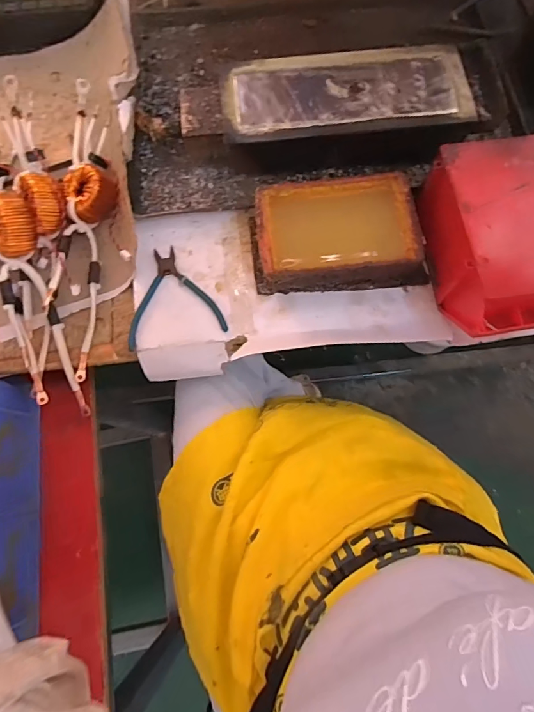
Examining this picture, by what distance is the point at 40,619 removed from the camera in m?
0.581

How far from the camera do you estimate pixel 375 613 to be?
34.1 centimetres

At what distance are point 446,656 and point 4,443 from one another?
52.3 centimetres

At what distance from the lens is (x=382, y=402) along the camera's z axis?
49.95 inches

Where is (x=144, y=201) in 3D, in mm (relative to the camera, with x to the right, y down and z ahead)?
(-174, -228, 615)

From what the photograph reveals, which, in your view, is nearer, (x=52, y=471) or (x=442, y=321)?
(x=442, y=321)

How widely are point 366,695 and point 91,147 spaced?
2.261ft

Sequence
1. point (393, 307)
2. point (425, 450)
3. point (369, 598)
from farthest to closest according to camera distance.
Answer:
point (393, 307) > point (425, 450) > point (369, 598)

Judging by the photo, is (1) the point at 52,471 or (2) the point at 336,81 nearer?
(2) the point at 336,81

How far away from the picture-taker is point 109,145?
0.631 m

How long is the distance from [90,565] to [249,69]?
2.266 ft

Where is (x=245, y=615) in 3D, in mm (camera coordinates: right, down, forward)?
(-18, 242, 444)

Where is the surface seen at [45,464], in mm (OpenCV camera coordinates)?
(-294, 140, 620)

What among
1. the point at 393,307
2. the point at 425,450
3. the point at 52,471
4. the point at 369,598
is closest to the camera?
the point at 369,598

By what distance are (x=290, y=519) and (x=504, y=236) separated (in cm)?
38.9

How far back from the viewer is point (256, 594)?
448 mm

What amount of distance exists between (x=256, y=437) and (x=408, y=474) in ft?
0.595

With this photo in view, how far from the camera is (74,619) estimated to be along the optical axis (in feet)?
1.902

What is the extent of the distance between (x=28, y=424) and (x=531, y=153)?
722 millimetres

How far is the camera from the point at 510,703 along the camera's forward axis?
202 mm

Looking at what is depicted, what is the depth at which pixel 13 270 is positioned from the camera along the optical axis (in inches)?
22.43

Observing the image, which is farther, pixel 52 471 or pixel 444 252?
pixel 52 471

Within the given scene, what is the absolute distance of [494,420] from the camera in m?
1.268
